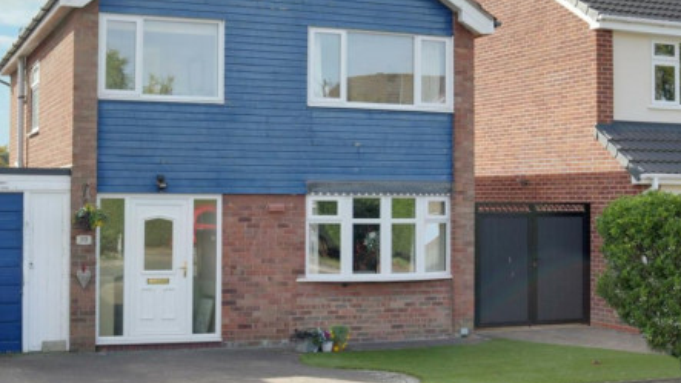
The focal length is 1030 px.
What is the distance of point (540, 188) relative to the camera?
2018 cm

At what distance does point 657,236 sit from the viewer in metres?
12.5

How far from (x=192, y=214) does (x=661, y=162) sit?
8.35 m

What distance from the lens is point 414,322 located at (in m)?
16.4

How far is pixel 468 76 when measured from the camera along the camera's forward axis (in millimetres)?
16803

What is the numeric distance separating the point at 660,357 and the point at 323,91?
6.14 metres

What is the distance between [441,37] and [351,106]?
6.63ft

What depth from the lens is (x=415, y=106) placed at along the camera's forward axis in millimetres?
16386

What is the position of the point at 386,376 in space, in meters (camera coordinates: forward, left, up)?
(12.92, -0.56, -2.29)

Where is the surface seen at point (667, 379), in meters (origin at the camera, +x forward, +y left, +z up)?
(12.55, -3.84, -2.21)

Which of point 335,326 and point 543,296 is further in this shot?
point 543,296

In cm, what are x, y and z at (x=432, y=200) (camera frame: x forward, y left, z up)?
(1656, -146, -14)

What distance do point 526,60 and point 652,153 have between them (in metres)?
3.49

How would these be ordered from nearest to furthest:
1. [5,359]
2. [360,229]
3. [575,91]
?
[5,359], [360,229], [575,91]

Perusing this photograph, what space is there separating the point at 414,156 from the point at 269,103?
2534 millimetres

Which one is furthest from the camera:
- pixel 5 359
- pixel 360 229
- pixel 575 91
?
pixel 575 91

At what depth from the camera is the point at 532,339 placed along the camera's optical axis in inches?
659

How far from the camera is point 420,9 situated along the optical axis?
16522 mm

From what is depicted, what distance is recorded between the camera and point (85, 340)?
14172 millimetres

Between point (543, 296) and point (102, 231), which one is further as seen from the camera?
point (543, 296)

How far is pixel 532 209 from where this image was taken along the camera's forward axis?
1832cm

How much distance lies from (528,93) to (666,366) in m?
8.04

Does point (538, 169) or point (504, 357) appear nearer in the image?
point (504, 357)
